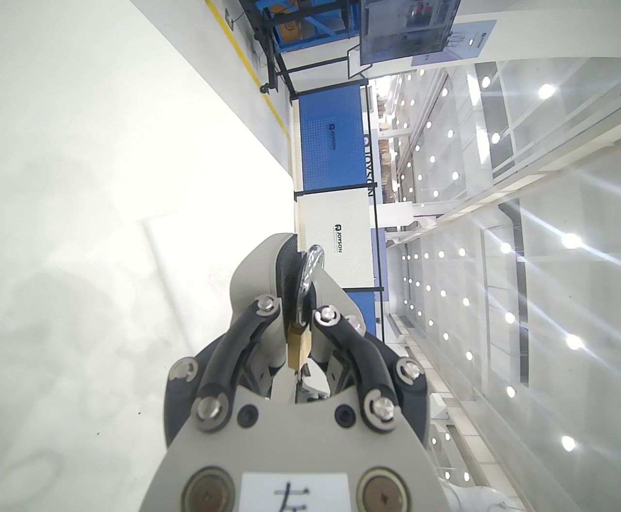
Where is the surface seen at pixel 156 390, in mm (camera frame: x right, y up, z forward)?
(-160, -148, 246)

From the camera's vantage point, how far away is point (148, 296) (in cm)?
23.8

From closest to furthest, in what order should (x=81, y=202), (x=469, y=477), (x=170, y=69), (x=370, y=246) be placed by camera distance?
(x=81, y=202) → (x=170, y=69) → (x=370, y=246) → (x=469, y=477)

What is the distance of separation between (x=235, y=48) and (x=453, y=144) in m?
4.577

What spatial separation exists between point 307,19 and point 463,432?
24.978ft

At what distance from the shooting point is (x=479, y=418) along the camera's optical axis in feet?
15.261

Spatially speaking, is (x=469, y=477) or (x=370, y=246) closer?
(x=370, y=246)

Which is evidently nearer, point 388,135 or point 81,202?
point 81,202

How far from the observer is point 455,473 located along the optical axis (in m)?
4.620

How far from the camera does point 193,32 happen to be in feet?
4.284

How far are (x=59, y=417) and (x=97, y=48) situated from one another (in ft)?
0.989

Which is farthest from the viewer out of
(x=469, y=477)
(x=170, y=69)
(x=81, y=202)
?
(x=469, y=477)

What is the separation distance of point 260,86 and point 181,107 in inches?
99.74

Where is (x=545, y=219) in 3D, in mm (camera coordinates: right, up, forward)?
(3478, 524, 3079)

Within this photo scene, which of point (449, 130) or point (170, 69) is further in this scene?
point (449, 130)

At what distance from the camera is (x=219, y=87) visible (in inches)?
62.09

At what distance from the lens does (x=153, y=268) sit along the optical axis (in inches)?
9.60

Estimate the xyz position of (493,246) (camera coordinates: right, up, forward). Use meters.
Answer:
(3.539, 0.176, 4.141)

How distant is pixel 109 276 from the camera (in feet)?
0.652

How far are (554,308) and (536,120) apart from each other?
2635 millimetres

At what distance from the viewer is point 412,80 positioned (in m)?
4.772

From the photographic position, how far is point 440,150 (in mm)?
4936

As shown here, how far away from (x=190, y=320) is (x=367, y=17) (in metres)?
2.577
